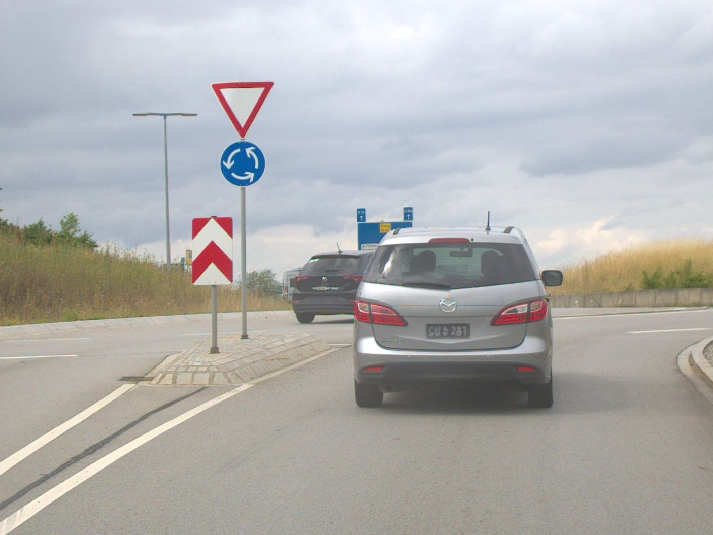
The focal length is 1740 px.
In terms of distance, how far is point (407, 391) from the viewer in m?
14.4

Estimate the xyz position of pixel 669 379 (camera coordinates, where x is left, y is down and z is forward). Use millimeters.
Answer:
(-3398, 1212, 19025)

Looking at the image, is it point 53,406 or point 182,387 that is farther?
point 182,387

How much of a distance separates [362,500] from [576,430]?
4.23 metres

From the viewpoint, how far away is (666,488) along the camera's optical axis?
1092cm

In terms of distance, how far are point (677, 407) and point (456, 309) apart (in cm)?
286

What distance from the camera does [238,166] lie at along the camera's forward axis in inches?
870

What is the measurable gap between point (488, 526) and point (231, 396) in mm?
8110

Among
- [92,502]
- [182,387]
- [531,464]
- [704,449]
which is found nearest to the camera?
[92,502]

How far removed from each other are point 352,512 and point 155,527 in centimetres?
118

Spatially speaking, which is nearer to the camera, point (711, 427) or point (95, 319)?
point (711, 427)

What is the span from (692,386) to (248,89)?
23.6ft

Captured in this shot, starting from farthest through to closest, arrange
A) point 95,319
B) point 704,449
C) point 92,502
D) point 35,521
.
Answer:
1. point 95,319
2. point 704,449
3. point 92,502
4. point 35,521

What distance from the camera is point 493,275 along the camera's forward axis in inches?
565

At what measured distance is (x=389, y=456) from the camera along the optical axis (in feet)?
41.3

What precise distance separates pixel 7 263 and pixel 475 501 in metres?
35.2

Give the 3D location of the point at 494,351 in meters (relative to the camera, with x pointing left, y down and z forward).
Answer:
(-1.13, 0.69, 14.32)

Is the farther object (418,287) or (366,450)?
(418,287)

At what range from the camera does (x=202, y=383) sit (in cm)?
1864

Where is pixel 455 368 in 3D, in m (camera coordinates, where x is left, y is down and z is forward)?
(-0.81, 0.82, 14.26)

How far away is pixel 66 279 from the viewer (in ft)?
145

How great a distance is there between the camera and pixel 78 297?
4279cm

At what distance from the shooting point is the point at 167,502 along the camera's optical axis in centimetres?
1027
